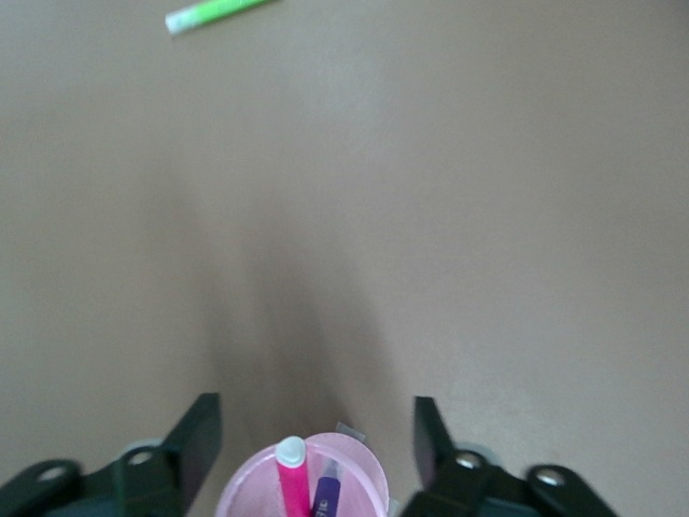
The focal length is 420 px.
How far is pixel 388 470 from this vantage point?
0.959ft

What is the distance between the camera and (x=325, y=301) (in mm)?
334

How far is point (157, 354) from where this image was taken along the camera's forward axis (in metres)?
0.337

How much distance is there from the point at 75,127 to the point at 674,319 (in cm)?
55.4

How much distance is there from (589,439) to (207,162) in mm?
380

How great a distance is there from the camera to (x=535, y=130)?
0.355 meters

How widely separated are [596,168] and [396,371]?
23.2 centimetres

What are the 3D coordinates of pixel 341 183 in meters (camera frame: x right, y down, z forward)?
(-0.005, -0.066, 0.363)

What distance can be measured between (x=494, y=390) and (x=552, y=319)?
0.226 feet

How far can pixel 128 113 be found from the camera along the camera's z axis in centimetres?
41.4

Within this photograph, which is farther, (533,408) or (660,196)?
(660,196)

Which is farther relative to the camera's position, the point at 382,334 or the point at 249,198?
the point at 249,198

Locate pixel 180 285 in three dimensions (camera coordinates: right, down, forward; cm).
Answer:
(-14.1, 2.2, 35.2)

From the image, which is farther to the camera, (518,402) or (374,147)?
(374,147)

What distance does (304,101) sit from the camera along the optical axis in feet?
1.287

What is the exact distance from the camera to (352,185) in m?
0.361

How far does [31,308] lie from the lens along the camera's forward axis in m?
0.362

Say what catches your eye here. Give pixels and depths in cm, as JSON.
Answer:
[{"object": "pink holder", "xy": [366, 485], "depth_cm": 20.1}]
